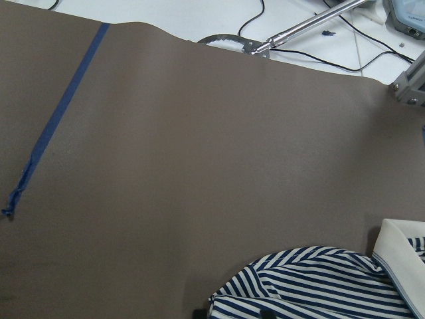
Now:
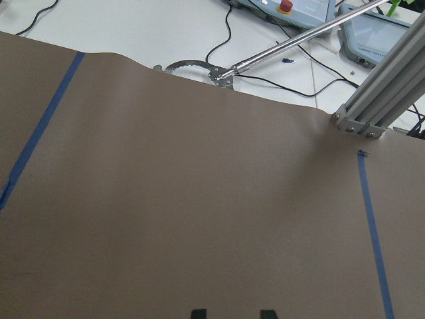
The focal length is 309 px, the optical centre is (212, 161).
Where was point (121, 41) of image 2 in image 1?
[148, 17]
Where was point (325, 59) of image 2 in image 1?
[370, 30]
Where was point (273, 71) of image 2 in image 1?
[313, 44]
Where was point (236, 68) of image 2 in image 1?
[272, 41]
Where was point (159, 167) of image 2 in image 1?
[194, 145]
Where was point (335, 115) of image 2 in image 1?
[393, 85]
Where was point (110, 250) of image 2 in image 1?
[142, 238]
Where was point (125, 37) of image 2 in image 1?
[152, 13]
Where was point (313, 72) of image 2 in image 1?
[358, 44]
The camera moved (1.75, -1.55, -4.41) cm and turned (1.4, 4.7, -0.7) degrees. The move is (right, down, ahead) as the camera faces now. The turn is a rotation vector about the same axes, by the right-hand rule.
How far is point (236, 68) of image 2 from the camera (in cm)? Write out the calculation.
In image 1: (272, 41)
Lens distortion: small
Corrected for the turn = (272, 41) rotated by (-1.4, -4.7, 0.7) degrees = (247, 52)
Disparity in y = 52 − 68 = -16 px
Pixels from centre = 52 − 161 = -109 px
Depth = (focal length × move down − pixels from centre × move ahead) / disparity = (309 × (-1.55) − (-109) × (-4.41)) / (-16) = (-478.95 − 480.69) / (-16) = -959.64 / (-16) = 60.0 cm
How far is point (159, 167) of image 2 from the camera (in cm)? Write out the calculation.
In image 1: (194, 145)
Lens distortion: small
Corrected for the turn = (194, 145) rotated by (-1.4, -4.7, 0.7) degrees = (169, 152)
Disparity in y = 152 − 167 = -15 px
Pixels from centre = 152 − 161 = -9 px
Depth = (focal length × move down − pixels from centre × move ahead) / disparity = (309 × (-1.55) − (-9) × (-4.41)) / (-15) = (-478.95 − 39.69) / (-15) = -518.64 / (-15) = 34.6 cm
